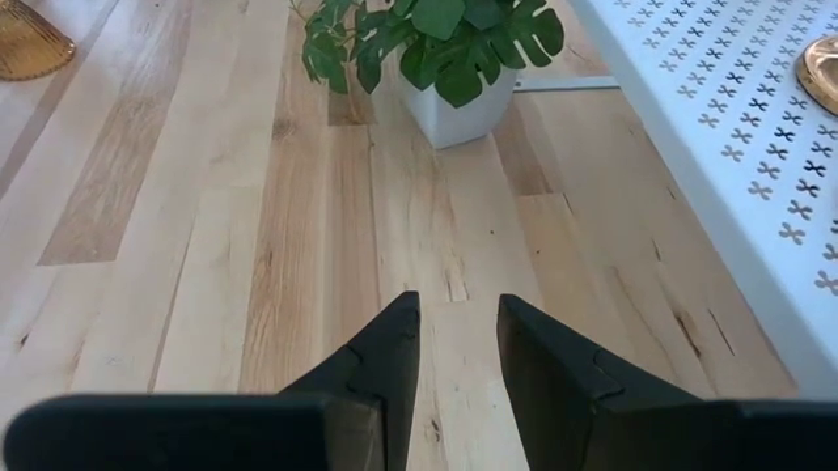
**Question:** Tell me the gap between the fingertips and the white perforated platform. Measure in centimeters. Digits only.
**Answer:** 15.1

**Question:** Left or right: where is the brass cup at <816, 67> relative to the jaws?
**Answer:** right

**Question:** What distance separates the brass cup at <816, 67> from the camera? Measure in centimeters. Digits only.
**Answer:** 15.9

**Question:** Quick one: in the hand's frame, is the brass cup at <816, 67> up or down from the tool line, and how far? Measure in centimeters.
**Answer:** 6.0 up

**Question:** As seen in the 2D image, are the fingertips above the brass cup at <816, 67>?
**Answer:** no

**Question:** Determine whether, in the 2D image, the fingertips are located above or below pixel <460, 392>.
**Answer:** above

